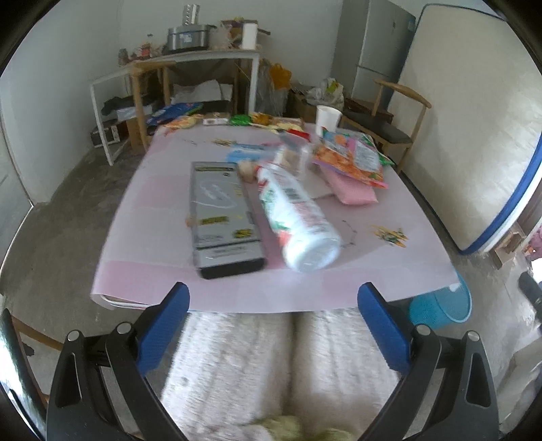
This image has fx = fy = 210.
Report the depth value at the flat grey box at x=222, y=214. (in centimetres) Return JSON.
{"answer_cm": 26.5}
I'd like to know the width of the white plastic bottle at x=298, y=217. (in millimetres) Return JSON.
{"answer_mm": 63}
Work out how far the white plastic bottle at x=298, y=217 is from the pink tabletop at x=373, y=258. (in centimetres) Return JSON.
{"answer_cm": 13.8}
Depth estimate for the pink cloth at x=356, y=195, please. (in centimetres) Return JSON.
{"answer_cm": 33.0}
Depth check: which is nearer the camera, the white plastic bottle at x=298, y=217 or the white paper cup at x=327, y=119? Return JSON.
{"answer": "white plastic bottle"}
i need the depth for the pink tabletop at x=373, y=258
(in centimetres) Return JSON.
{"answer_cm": 27.4}
